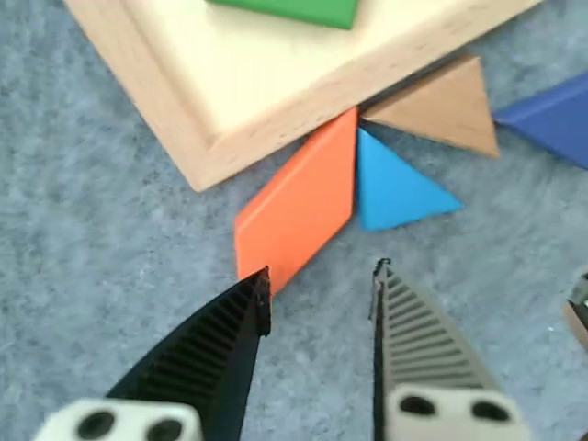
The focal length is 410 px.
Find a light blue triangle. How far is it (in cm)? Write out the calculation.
Pixel: (396, 187)
Edges: (365, 228), (411, 166)
Size in pixels = √((411 − 365)² + (228 − 166)²) = 77 px
Actual size ≈ 2.3 cm
Distance from the camera = focal length × actual size ÷ size in pixels = 410 × 2.3 ÷ 77 = 12.2 cm
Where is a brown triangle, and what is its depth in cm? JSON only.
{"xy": [435, 106], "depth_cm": 11.7}
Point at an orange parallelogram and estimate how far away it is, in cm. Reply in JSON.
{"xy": [299, 203], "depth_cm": 12.0}
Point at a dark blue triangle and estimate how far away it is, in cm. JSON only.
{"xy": [550, 115], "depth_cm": 12.7}
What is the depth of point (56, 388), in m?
0.139
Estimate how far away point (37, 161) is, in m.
0.106
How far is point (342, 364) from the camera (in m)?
0.167
